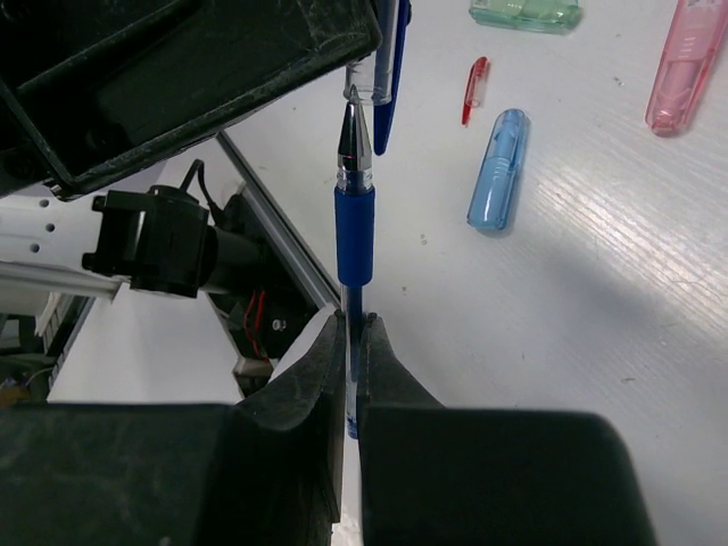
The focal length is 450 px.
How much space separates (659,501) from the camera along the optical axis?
0.218 meters

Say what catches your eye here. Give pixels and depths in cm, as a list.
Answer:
- blue pen (354,233): 12.0 cm

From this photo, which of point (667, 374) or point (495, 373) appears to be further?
point (495, 373)

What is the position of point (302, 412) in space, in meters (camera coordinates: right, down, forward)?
(-0.012, 0.023, 0.073)

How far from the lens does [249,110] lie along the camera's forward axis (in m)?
0.097

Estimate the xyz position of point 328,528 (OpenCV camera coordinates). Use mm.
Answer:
(-8, 46, 79)

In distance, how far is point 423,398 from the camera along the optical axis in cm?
8.2

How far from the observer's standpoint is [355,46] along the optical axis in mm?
85

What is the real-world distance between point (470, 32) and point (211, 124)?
12.29 inches

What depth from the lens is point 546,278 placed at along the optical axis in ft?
0.900

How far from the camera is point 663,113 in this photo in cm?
24.3

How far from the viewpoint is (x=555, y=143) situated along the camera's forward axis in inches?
11.24

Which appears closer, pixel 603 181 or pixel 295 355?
pixel 603 181

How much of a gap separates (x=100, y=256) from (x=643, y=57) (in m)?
0.389

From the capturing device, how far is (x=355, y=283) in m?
0.130

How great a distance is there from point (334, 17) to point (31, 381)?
257.3 centimetres

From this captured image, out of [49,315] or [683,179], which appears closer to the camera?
[683,179]

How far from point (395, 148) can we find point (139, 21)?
29.3cm
